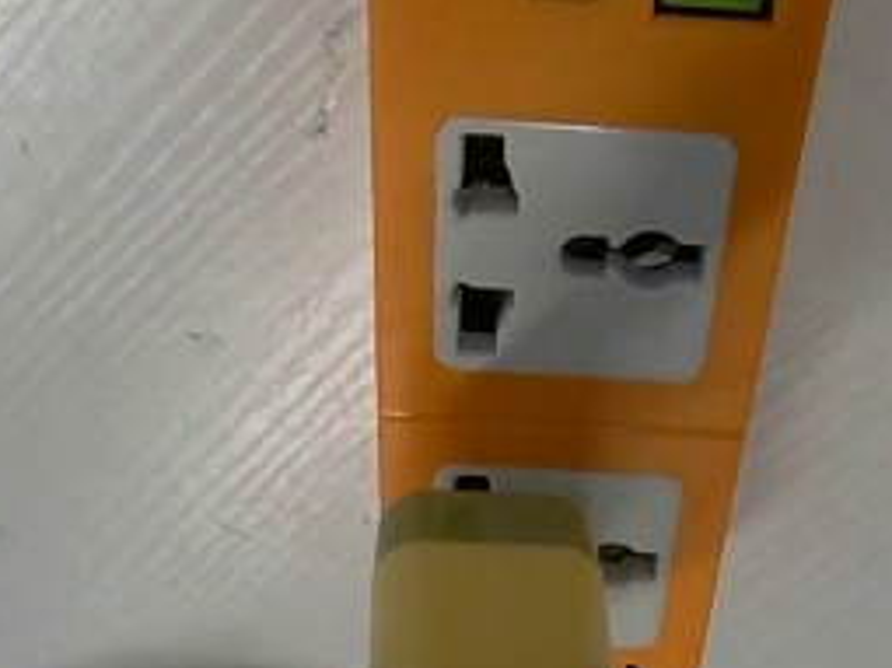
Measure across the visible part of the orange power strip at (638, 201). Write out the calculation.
Actual span ≈ 4.8 cm
Opposite edges: (376, 201), (792, 201)
Apparent span = 792 - 376 = 416 px
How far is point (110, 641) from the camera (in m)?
0.252
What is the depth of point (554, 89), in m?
0.148
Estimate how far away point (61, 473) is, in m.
0.225
